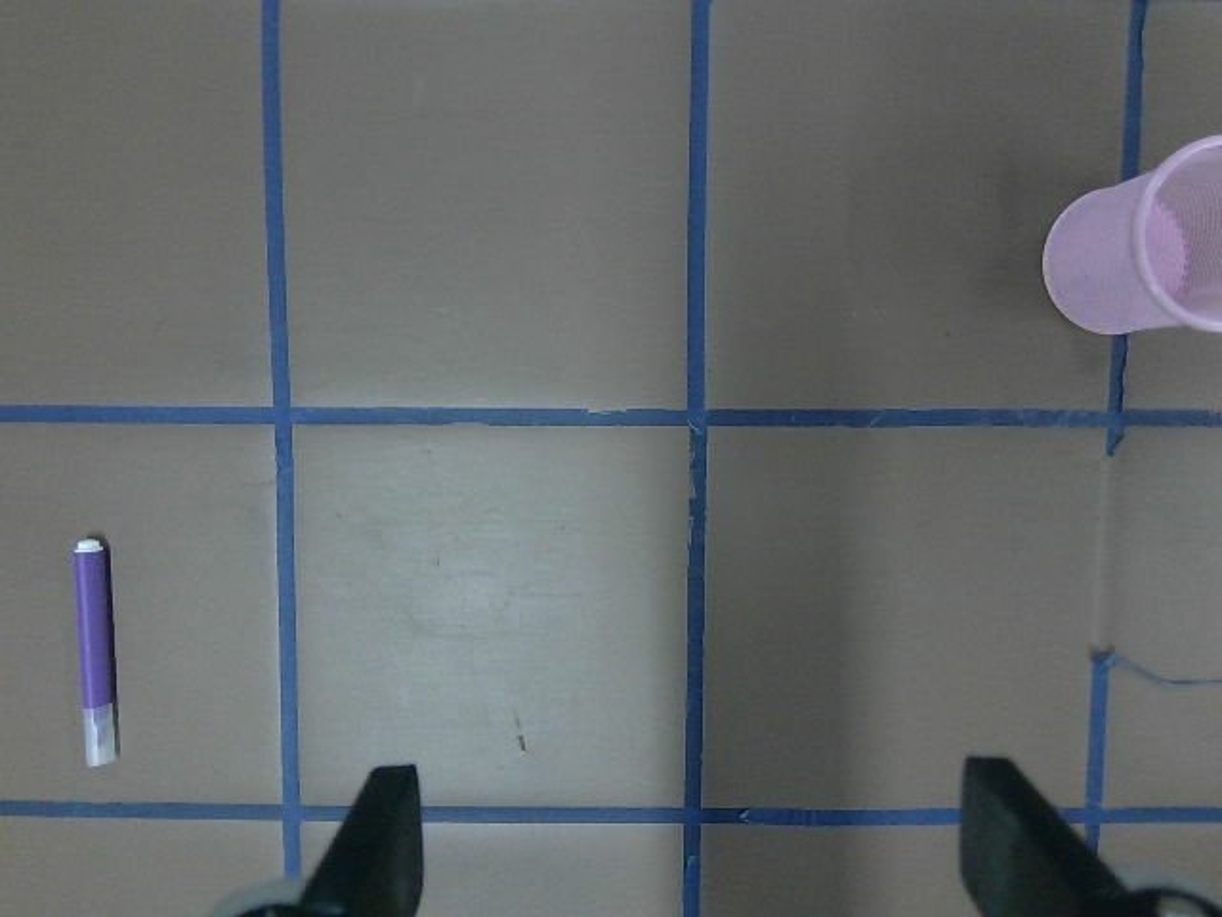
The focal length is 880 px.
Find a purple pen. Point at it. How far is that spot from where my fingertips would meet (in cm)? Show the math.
Where the fingertips would meet: pixel (684, 778), depth ≈ 16.0 cm
Purple pen: pixel (96, 629), depth ≈ 52.1 cm
Ahead = object depth − fingertip depth = 52.1 − 16.0 = 36.1 cm
Right of the fingertips ≈ -32.1 cm
Down from the fingertips ≈ 4.3 cm
Distance = √(ahead² + right² + down²) = √(36.1² + (-32.1)² + 4.3²) = 48.5 cm
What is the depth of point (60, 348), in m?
0.508
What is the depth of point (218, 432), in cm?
51.2
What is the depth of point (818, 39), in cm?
48.9
